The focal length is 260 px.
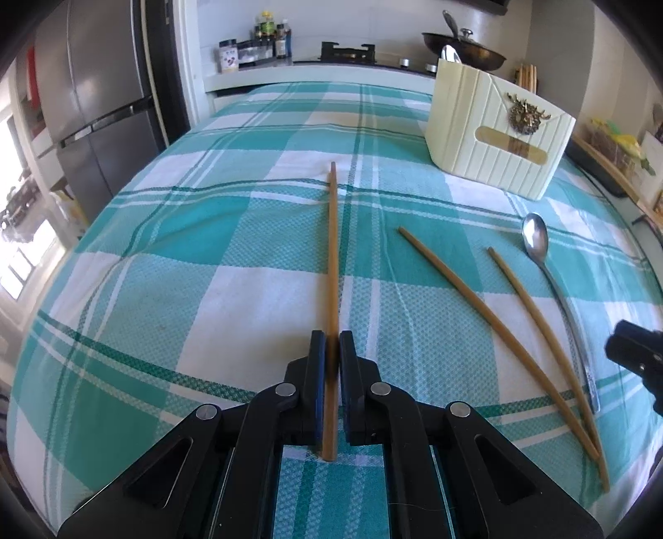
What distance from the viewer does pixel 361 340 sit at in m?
0.129

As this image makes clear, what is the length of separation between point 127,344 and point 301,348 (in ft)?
0.362

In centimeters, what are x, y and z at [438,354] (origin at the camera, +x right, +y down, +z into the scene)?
(5.8, 4.2, 12.3)

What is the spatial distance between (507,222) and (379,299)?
0.538 feet

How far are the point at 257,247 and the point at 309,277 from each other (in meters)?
0.044

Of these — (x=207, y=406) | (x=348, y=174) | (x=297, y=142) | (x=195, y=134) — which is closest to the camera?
(x=207, y=406)

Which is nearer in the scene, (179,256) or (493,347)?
(493,347)

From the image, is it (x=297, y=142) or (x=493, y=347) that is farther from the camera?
(x=297, y=142)

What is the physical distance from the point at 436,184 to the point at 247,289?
199 mm

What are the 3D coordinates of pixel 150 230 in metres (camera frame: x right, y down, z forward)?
(-0.153, -0.037, 0.178)

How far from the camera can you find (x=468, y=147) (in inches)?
8.39

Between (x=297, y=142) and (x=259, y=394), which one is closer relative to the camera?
(x=259, y=394)

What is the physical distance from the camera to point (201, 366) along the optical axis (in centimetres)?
11.5

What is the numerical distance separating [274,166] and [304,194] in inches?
2.49

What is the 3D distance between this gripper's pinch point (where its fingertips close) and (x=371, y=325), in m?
0.024

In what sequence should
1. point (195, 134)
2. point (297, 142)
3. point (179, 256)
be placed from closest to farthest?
point (179, 256)
point (297, 142)
point (195, 134)

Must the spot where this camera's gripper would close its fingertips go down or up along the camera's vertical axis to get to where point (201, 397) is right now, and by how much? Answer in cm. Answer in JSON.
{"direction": "down", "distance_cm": 2.6}

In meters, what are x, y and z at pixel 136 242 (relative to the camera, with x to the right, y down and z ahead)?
(-0.162, -0.027, 0.170)

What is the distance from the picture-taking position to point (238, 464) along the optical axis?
0.045 meters

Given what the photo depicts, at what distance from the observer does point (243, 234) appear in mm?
175

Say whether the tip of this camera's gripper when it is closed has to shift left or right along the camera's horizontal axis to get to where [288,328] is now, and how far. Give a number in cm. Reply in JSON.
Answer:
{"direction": "left", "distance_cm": 2.1}

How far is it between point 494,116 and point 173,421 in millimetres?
341

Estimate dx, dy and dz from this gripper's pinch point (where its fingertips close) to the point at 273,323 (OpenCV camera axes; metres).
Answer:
(-0.030, -0.009, 0.003)

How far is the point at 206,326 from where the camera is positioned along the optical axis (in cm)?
13.0

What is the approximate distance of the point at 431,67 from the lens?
54.2 cm

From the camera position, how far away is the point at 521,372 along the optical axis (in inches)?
4.41

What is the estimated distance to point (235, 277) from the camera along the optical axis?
151mm
